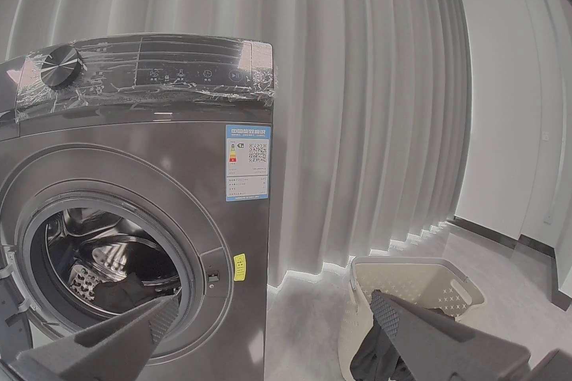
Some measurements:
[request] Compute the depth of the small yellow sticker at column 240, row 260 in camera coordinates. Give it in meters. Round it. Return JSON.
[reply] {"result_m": 0.34}
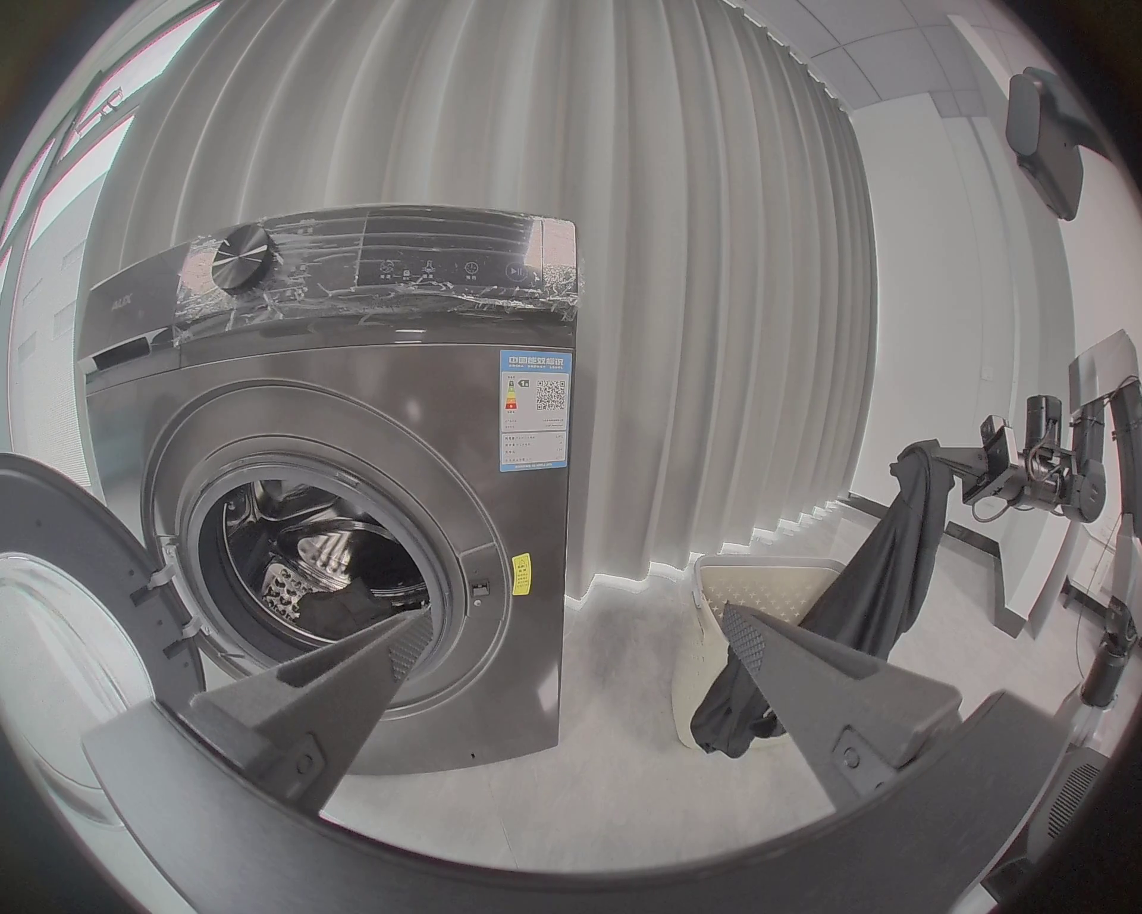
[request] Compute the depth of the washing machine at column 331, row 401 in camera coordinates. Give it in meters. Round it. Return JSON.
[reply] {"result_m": 0.22}
